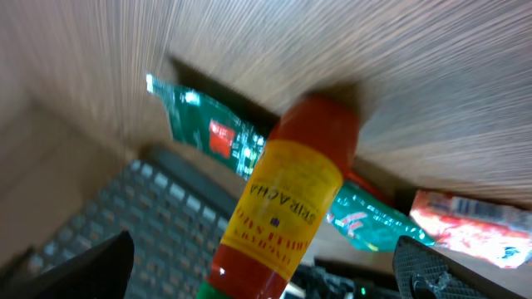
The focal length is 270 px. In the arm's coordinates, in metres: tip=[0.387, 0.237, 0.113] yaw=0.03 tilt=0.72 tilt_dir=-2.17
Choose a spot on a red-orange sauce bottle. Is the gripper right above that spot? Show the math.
Red-orange sauce bottle: pixel (302, 169)
Spot straight below the gripper: (363, 50)
Gap right in the image ≈ -0.005 m
Gap up in the image ≈ -0.044 m
Image right, in the arm's axes = (cos(yaw), sin(yaw)) = (cos(0.03), sin(0.03)) = (1.000, 0.030)
Image up, in the arm's axes = (-sin(yaw), cos(yaw)) = (-0.030, 1.000)
Move = gap right × image right + gap up × image up = -0.005 × (1.000, 0.030) + (-0.044) × (-0.030, 1.000) = (-0.004, -0.044) m
Target = tip + move = (0.387, 0.237) + (-0.004, -0.044) = (0.383, 0.193) m
Distance to move = √((-0.004)² + (-0.044)²) = 0.044 m
Lined up (within 0.02 m)? 0.044 ≥ 0.02, so no
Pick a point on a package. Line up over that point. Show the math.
Package: pixel (480, 228)
Spot straight below the gripper: (363, 50)
Gap right in the image ≈ 0.120 m
Gap up in the image ≈ -0.091 m
Image right, in the arm's axes = (cos(yaw), sin(yaw)) = (cos(0.03), sin(0.03)) = (1.000, 0.030)
Image up, in the arm's axes = (-sin(yaw), cos(yaw)) = (-0.030, 1.000)
Move = gap right × image right + gap up × image up = 0.120 × (1.000, 0.030) + (-0.091) × (-0.030, 1.000) = (0.123, -0.087) m
Target = tip + move = (0.387, 0.237) + (0.123, -0.087) = (0.510, 0.150) m
Distance to move = √(0.123² + (-0.087)²) = 0.151 m
Lined up already (within 0.02 m)? 0.151 ≥ 0.02, so no
